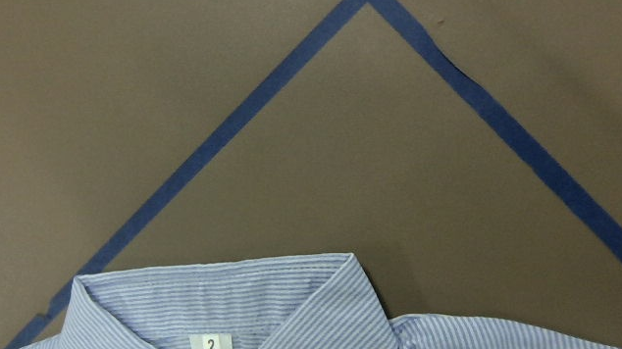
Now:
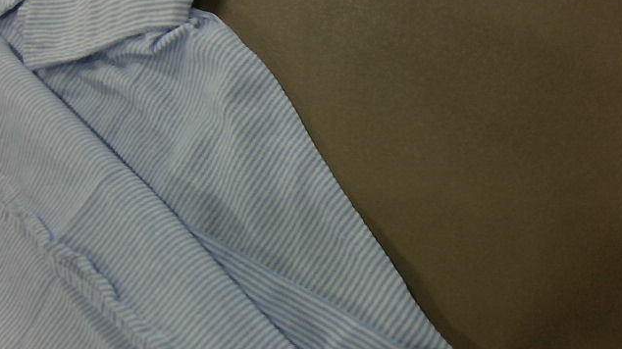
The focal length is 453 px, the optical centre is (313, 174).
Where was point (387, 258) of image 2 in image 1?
out of view
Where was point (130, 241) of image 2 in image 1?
out of view
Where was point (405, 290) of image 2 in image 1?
out of view
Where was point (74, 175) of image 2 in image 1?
out of view
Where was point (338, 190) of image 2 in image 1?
out of view
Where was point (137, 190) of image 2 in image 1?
out of view
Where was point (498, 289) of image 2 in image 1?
out of view
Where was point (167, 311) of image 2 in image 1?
out of view
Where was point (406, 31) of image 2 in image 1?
out of view
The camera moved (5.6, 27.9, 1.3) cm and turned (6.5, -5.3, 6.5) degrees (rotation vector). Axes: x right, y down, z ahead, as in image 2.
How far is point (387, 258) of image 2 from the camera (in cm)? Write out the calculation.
Match in image 1: out of view, so can't triangulate
Depth by eye ~ 15.9 cm
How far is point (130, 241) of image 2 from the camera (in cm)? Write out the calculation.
Match in image 1: out of view, so can't triangulate
Depth by eye ~ 18.5 cm
